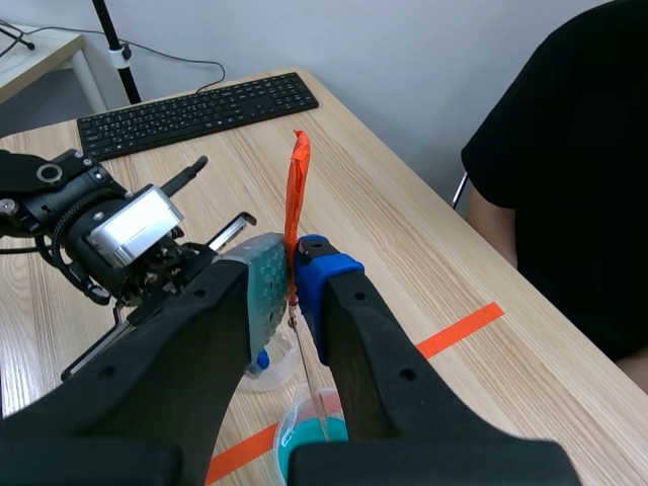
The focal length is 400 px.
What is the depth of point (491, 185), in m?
0.623
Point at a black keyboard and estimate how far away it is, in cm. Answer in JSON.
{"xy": [192, 107], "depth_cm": 73.1}
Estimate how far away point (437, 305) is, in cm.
49.8
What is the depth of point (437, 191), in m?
1.033
